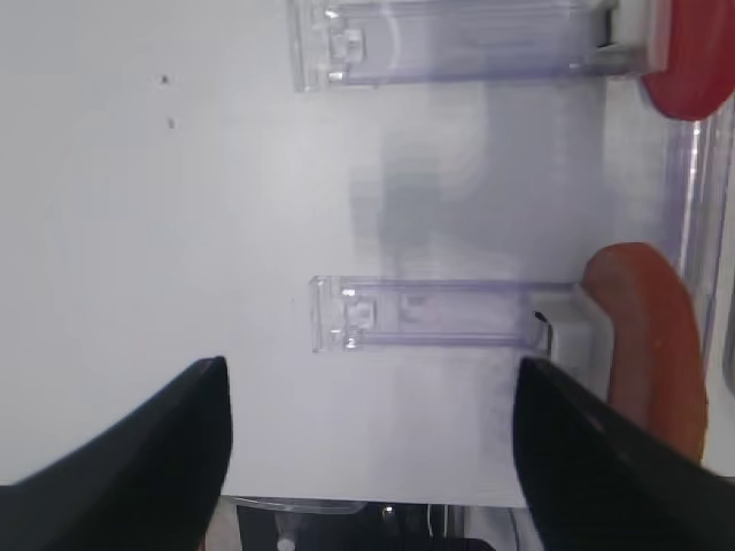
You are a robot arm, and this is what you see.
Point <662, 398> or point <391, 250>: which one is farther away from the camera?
Point <391, 250>

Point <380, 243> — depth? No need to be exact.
28 cm

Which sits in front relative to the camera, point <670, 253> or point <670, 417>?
Point <670, 417>

